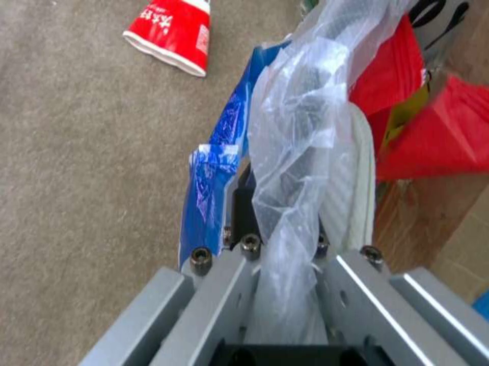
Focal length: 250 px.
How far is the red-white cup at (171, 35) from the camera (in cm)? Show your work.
Physical span ≈ 15.4 cm
Endpoints: (124, 31), (209, 39)
Span in the image = √((209 - 124)² + (39 - 31)²) = 85 px
Distance from the camera = focal length · physical span / span in the image = 250 · 15.4 / 85 = 45.3 cm
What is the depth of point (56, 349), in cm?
30.5
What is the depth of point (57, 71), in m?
0.420
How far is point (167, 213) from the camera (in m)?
0.383
